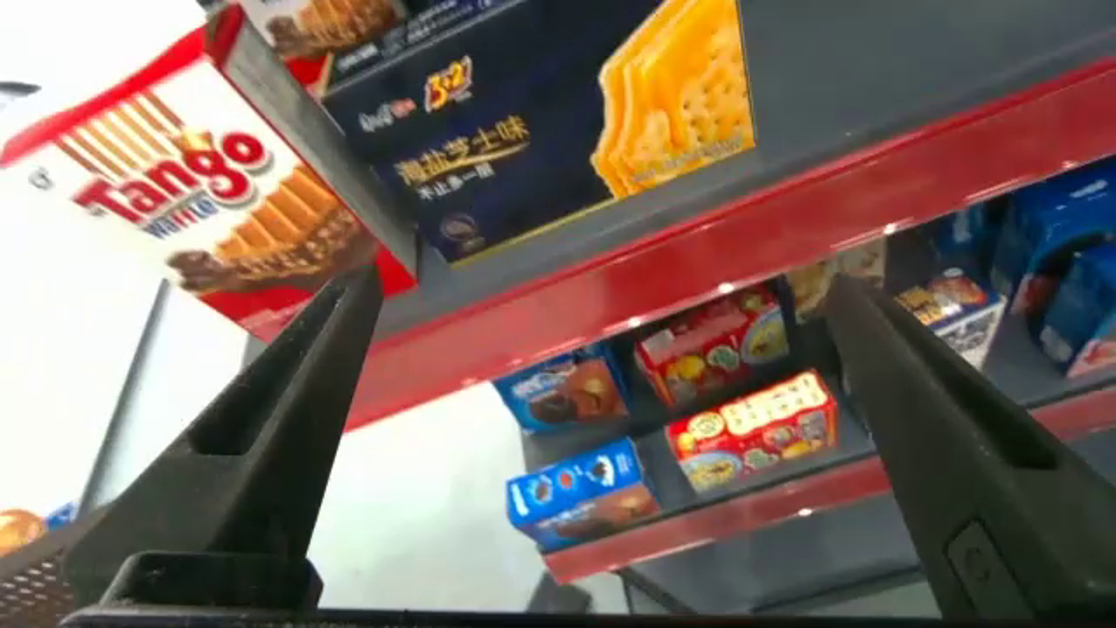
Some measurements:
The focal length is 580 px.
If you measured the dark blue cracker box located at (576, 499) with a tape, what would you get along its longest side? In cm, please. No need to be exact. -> 14 centimetres
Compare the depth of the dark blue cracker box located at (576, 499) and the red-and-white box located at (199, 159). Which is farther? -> The dark blue cracker box
